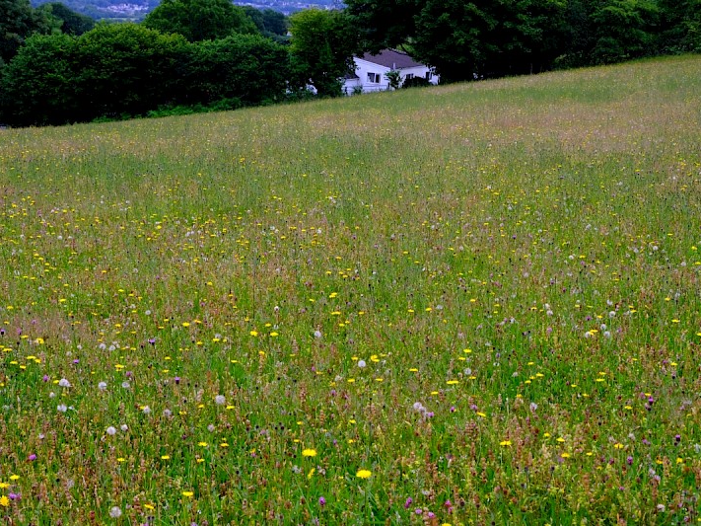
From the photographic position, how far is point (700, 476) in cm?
342

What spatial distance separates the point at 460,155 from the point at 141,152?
756 centimetres

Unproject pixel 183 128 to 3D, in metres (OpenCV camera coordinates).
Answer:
(-5.52, -4.44, 22.96)

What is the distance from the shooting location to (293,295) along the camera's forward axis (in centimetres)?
649

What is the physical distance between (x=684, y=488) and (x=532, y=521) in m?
0.82

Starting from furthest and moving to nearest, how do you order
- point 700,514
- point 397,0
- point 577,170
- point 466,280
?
point 397,0, point 577,170, point 466,280, point 700,514

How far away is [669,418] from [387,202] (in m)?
6.50

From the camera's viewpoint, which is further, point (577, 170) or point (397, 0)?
point (397, 0)

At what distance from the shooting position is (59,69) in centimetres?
4480

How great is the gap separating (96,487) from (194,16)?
249 ft

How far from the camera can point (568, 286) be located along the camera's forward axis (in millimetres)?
6377

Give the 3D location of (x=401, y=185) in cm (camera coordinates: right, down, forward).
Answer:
(84, -128, 1142)

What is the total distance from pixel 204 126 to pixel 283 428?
20.6 m

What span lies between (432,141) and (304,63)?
98.0 ft

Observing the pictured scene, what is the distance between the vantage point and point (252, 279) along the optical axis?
691cm

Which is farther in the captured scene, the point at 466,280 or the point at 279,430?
the point at 466,280

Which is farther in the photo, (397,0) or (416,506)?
(397,0)

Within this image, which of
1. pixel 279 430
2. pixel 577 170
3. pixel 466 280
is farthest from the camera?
pixel 577 170

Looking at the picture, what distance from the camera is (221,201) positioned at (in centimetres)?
1070

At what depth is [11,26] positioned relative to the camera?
59.8m

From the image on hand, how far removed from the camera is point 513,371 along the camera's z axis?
192 inches

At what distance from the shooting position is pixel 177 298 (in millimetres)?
6425

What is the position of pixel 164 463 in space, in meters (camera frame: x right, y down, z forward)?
(-1.04, 1.12, 3.86)
